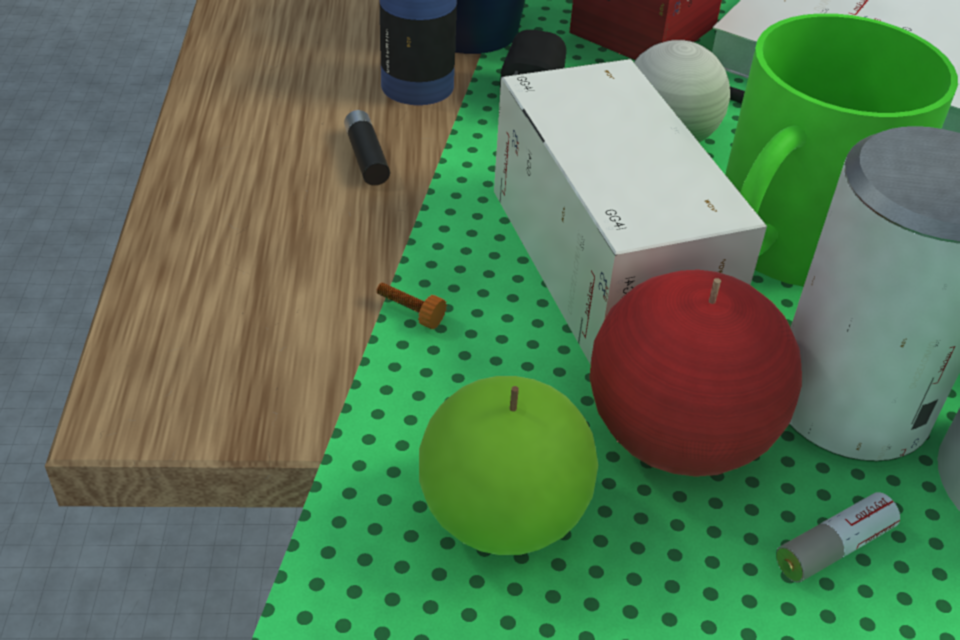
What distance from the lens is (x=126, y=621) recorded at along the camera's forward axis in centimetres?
139.6

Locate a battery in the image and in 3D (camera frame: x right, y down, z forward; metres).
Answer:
(367, 148), at (-0.058, -0.088, 0.571)

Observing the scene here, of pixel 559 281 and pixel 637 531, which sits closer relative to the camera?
pixel 637 531

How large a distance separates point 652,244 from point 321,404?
0.150m

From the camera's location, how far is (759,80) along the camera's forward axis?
0.491 meters

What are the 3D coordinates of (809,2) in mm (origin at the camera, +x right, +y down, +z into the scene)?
(203, -196, 685)

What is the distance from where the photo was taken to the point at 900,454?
0.446 meters

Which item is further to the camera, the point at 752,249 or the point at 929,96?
the point at 929,96

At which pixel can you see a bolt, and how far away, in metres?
(425,308), 0.487 metres

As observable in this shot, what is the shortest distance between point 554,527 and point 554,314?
14.5 centimetres

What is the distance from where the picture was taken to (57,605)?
1408mm

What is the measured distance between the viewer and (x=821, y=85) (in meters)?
0.549

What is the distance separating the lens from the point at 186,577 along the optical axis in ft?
4.745

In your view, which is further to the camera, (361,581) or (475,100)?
(475,100)

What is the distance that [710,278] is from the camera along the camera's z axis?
41.8cm

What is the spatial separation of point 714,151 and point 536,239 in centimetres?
14.4

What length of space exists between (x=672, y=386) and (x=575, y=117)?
0.522 ft

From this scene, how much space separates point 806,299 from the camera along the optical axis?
1.414 ft

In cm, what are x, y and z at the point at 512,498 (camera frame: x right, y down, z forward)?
(1.1, 6.0, 37.2)
